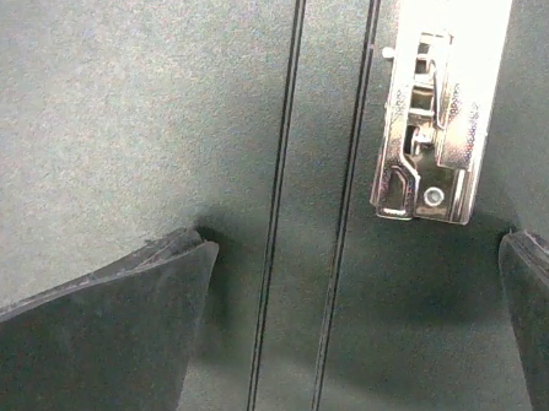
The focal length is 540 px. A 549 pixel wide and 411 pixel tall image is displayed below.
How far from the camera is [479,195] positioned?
0.143 meters

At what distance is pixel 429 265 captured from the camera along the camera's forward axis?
0.150m

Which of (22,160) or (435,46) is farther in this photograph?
(22,160)

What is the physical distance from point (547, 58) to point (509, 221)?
0.046 meters

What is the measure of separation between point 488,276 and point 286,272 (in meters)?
0.059

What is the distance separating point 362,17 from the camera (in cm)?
13.9

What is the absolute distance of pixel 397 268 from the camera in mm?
152

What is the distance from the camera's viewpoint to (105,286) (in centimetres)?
10.4

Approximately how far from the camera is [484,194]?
14.2 centimetres

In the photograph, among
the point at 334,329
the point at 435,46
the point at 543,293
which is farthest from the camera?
the point at 334,329

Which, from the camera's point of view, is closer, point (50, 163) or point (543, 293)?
point (543, 293)

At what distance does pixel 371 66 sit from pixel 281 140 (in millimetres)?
32

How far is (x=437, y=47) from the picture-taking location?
0.134m

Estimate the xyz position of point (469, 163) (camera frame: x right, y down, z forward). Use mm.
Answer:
(53, -11, 139)

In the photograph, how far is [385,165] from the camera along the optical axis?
0.476 feet

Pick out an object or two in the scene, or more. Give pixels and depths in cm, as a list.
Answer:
- folder (31, 65): 16.1 cm
- metal clip (439, 114): 13.8 cm

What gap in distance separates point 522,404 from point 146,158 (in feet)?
0.436

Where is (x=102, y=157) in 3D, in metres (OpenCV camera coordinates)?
(-0.048, -0.014, 0.163)
